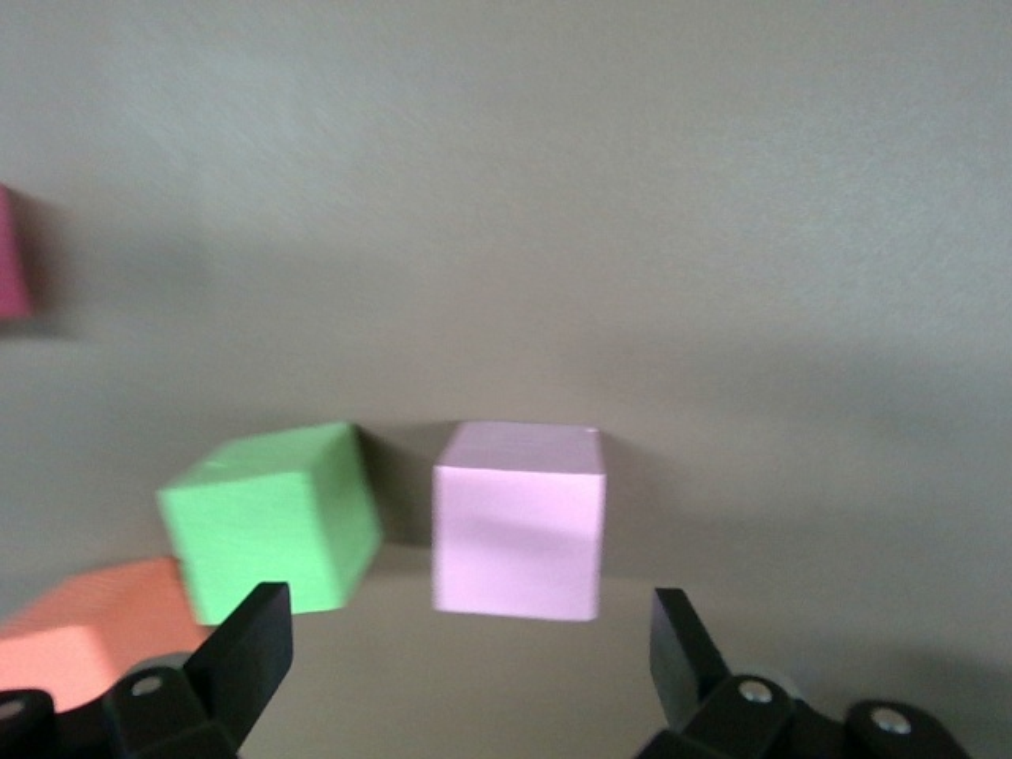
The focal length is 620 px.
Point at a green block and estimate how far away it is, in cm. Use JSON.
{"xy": [271, 519], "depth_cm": 23.6}
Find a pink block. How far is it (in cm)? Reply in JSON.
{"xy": [519, 519], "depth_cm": 22.3}
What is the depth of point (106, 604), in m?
0.269
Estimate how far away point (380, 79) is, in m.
0.253
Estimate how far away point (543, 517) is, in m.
0.223
